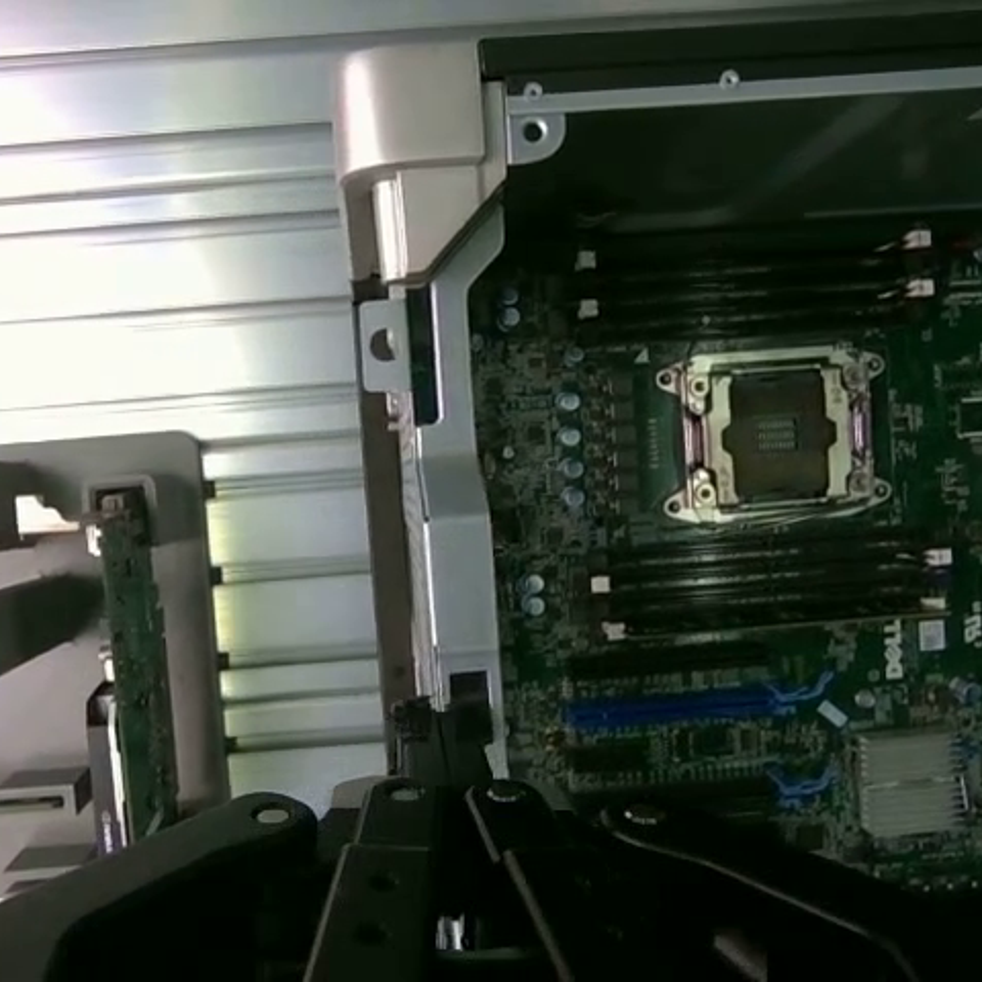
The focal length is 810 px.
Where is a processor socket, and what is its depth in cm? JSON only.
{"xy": [778, 418], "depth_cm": 35.2}
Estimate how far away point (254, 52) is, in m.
0.36
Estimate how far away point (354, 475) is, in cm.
36.9
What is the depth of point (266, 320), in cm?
36.7
